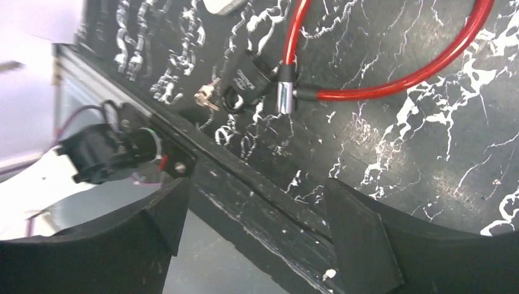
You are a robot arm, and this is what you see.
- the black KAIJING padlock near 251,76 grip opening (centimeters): 5.4
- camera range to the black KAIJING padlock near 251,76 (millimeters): 339
